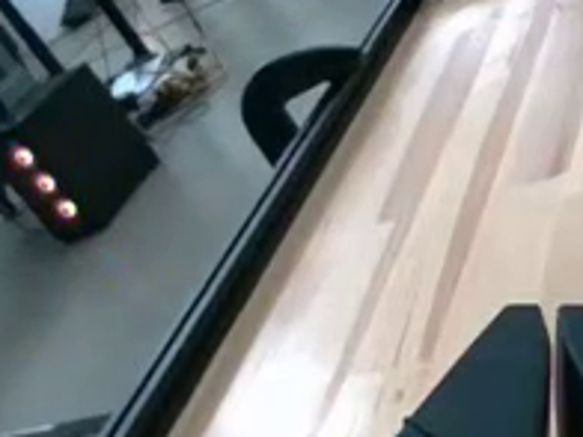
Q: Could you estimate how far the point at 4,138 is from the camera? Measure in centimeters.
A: Roughly 356.5 cm.
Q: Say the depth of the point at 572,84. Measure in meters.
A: About 0.517 m.
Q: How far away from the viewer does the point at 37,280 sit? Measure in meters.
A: Approximately 3.604 m.
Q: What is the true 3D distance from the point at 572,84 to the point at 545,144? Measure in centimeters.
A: approx 5.6 cm
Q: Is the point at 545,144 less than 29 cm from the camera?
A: no
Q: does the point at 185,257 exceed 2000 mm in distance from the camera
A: yes
